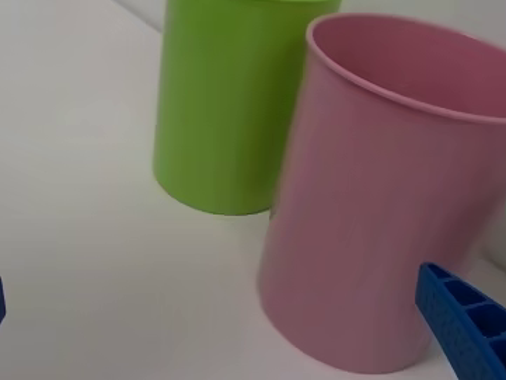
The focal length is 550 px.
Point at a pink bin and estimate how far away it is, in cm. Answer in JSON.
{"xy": [388, 147], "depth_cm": 31.0}
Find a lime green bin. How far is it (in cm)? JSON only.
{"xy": [233, 51], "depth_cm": 44.9}
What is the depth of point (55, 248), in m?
0.466
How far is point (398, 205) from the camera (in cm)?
32.4
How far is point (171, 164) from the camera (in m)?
0.536
